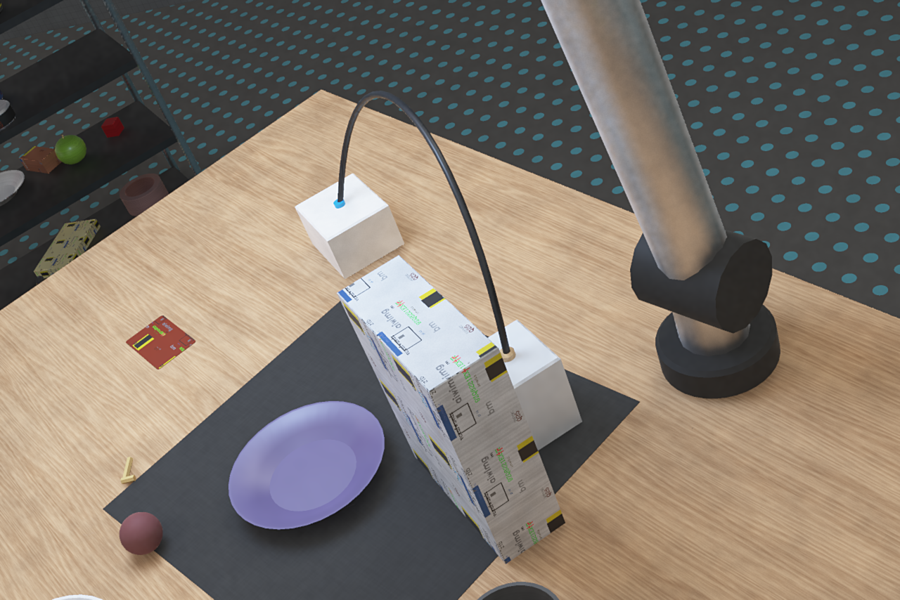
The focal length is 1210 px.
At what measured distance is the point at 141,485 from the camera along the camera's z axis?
4.012ft

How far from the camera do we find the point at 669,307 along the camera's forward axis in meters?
1.045

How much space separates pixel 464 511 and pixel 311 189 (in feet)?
2.064

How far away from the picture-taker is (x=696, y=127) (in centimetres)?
248.5

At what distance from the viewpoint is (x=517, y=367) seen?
3.472 ft

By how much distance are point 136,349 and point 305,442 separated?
318 mm

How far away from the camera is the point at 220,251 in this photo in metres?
1.508

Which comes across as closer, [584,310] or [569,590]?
[569,590]

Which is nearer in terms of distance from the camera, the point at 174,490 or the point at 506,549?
the point at 506,549

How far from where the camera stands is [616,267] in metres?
1.255

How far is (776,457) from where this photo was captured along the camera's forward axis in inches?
39.75

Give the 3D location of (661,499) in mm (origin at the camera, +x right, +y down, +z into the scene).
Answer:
(176, 167, 1012)

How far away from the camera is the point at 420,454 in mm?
1099

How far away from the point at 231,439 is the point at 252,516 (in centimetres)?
13.9

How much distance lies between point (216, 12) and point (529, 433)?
119.01 inches

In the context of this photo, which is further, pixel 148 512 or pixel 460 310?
pixel 460 310

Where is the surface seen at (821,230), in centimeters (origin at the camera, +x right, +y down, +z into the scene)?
(65.4, -12.3, 213.6)

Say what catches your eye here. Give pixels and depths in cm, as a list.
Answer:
- box (454, 405): 90.0 cm
- hex key (127, 472): 123.6 cm
